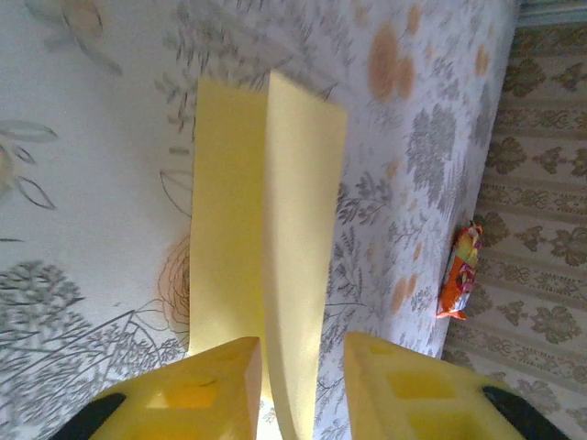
Gripper needs to face the paper located at <241, 190>. What's the shift across and up/down, in mm? A rough figure will do. Answer: left 23 millimetres, then up 23 millimetres
From the tips of the fingers, how far forward along the approach axis is the paper located at <241, 190>, in mm? A rough figure will do. Answer: 57 millimetres
